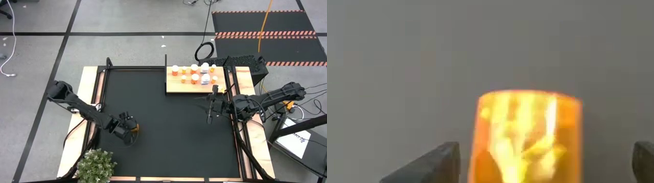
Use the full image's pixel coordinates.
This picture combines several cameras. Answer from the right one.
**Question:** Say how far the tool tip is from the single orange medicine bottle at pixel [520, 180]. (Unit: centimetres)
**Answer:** 1.9 centimetres from the fingertips.

